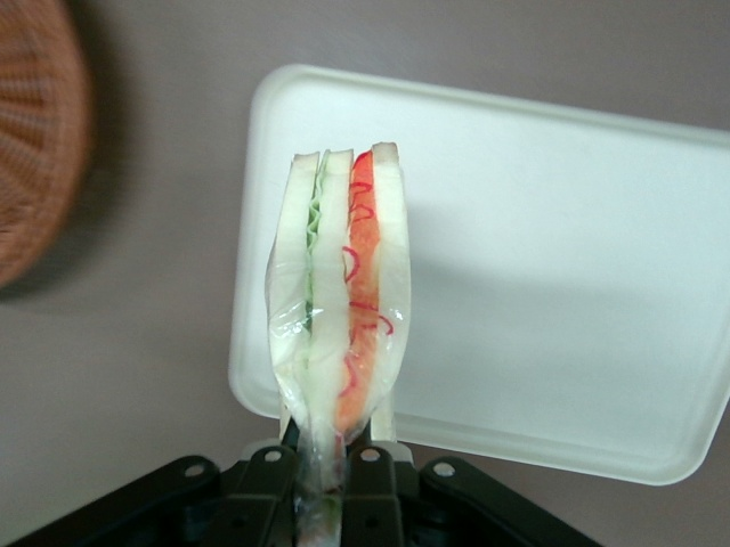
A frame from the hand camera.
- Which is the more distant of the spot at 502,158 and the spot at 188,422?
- The spot at 188,422
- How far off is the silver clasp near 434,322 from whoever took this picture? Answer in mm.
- I can't answer that: there isn't a silver clasp in the photo.
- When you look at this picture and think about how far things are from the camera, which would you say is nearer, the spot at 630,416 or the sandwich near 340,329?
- The sandwich near 340,329
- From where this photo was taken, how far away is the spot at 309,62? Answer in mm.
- 303 millimetres
